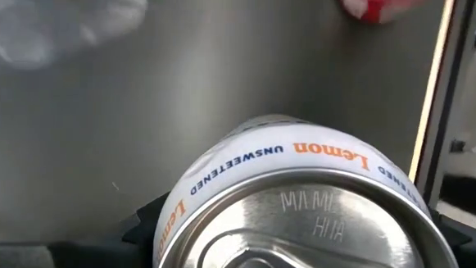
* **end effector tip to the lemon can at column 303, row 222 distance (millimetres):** 59
